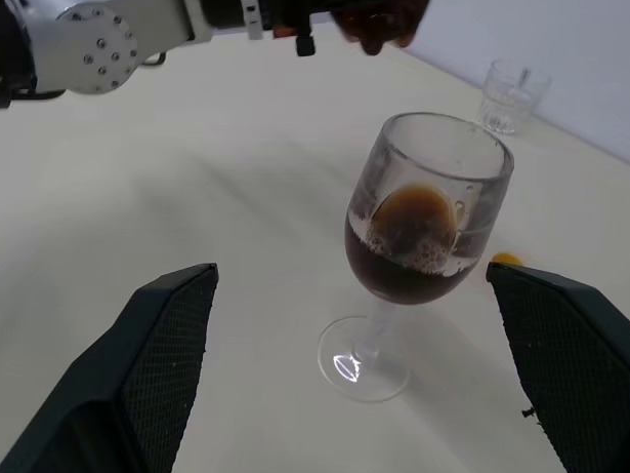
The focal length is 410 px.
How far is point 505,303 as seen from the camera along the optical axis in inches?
3.77

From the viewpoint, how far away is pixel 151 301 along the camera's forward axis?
0.074 m

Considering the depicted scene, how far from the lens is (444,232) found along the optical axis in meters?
0.170

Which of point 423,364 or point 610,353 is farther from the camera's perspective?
point 423,364

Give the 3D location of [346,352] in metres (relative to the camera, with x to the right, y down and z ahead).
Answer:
(0.023, 0.083, 0.291)

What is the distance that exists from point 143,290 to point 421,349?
259 millimetres

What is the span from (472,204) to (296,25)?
175mm

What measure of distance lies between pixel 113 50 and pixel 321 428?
0.269m

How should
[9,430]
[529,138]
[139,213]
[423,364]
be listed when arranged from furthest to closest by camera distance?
[529,138] → [139,213] → [423,364] → [9,430]

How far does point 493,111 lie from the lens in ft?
1.862

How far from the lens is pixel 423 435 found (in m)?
0.255

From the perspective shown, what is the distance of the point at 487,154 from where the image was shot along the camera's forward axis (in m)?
0.186

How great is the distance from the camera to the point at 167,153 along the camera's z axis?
44.2 cm

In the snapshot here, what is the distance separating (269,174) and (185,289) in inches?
14.35

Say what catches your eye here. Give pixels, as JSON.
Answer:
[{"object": "small yellow cap", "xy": [504, 260]}]

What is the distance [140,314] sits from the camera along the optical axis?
0.231ft

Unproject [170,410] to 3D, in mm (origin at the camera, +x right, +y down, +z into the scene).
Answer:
(-26, 31, 72)

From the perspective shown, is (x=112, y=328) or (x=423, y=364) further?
(x=423, y=364)
